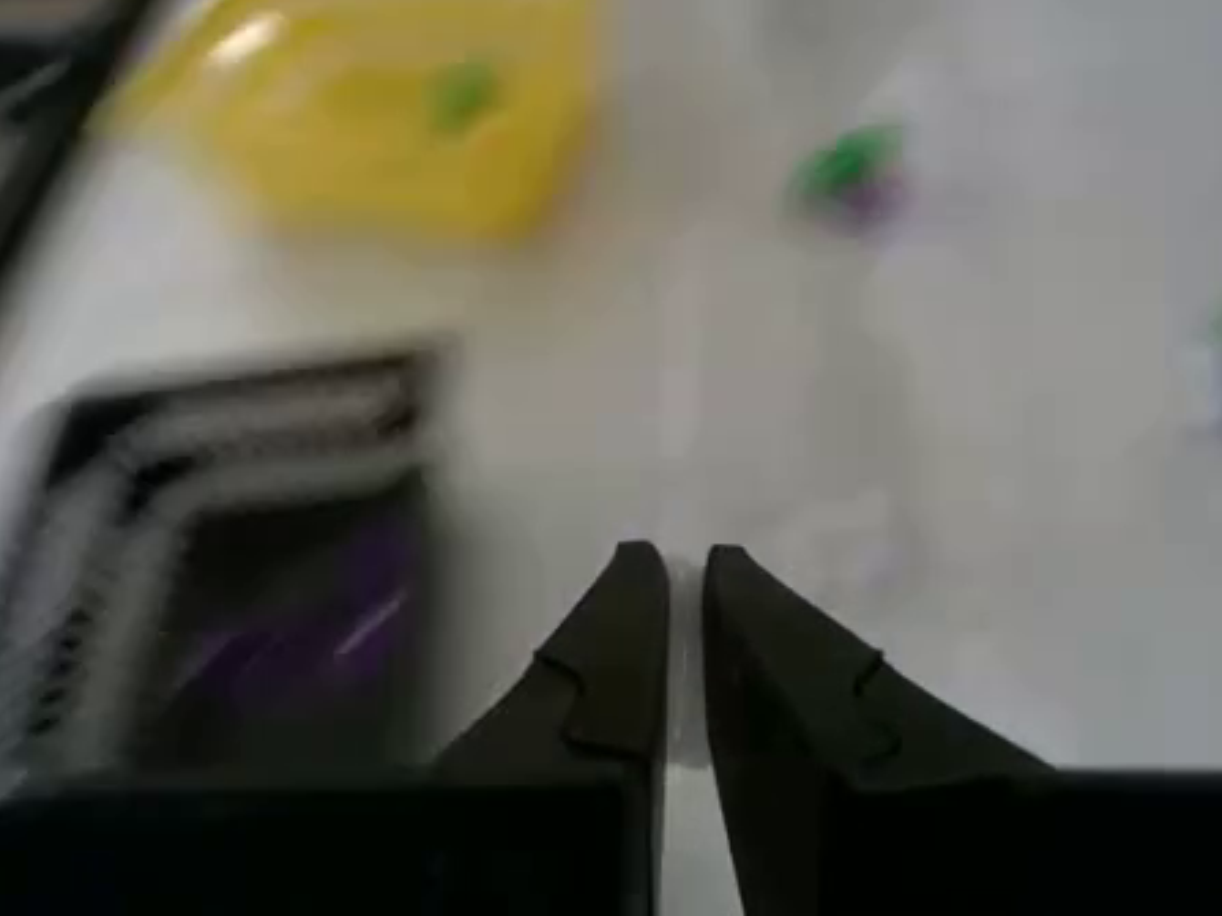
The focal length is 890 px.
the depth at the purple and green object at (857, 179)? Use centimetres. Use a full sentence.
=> From the lens, the purple and green object at (857, 179) is about 29 centimeters away.
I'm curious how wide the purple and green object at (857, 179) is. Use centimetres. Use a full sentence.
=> A grasp on the purple and green object at (857, 179) requires a jaw opening of about 3 centimeters.
